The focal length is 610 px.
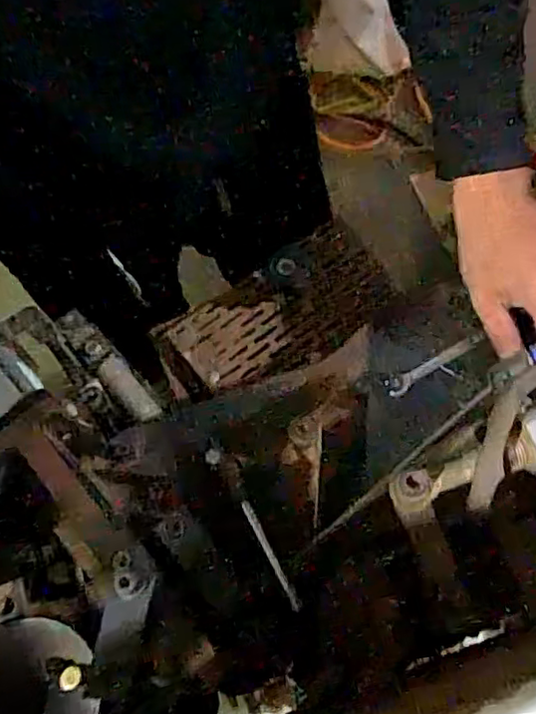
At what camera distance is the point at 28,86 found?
1.930 ft

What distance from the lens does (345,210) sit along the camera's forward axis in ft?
1.86

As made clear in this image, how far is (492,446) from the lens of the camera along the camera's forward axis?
1.033 ft

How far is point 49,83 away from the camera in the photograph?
0.59 meters

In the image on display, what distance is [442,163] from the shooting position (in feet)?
1.68

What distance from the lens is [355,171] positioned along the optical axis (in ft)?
1.85

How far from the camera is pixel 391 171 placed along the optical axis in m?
0.55

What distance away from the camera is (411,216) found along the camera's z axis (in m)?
0.53

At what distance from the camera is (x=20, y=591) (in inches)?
15.93
